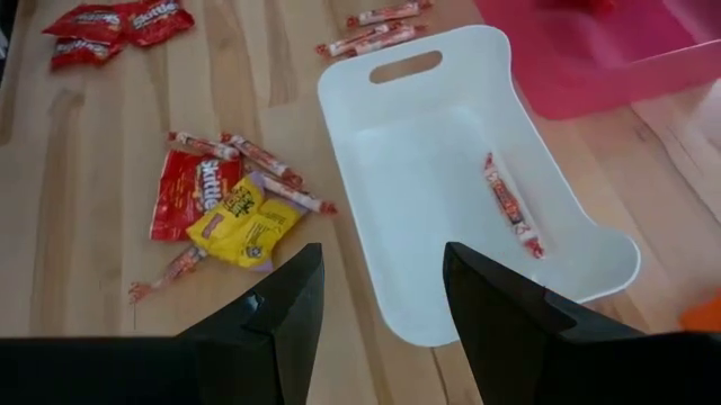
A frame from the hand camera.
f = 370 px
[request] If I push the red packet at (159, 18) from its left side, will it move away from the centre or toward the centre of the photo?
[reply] toward the centre
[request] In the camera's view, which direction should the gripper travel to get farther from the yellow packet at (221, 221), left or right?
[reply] right
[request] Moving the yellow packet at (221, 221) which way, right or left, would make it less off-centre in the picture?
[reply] right
